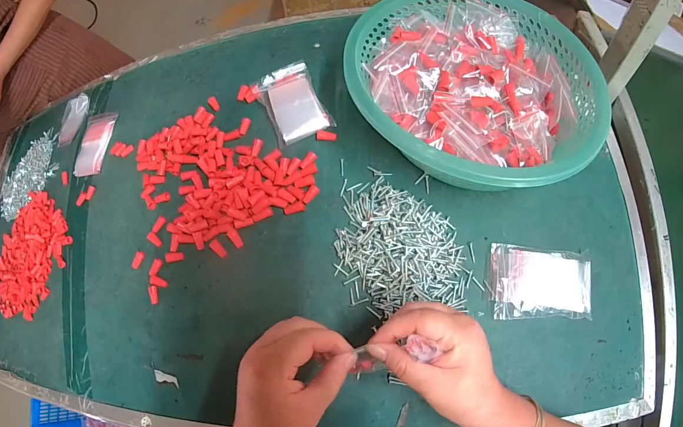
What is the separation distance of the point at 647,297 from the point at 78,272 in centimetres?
74.8

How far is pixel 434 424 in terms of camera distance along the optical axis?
0.29 metres

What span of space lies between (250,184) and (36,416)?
49.14 inches

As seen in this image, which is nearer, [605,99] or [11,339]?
[605,99]

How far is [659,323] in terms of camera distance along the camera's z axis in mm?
286

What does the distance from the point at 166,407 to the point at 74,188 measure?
0.38m

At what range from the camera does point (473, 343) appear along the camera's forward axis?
0.23 meters

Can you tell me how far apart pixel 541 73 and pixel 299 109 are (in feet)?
0.96

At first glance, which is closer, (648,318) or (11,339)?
(648,318)

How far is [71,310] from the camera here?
397 millimetres

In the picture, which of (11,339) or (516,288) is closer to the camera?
(516,288)

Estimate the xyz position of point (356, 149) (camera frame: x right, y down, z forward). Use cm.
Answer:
(1.7, -7.4, 41.0)

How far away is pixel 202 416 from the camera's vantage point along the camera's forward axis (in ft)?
1.07

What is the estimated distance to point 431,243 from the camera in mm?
345

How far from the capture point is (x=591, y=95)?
301mm

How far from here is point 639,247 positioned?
1.062 ft

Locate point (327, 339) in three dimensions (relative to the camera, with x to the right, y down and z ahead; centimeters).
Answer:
(-1.0, 8.7, 24.1)

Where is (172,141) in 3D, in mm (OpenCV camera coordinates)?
(-224, -103, 443)

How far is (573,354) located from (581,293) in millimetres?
65

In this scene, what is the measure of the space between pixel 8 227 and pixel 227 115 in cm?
50.2

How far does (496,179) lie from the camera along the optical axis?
28.3 centimetres
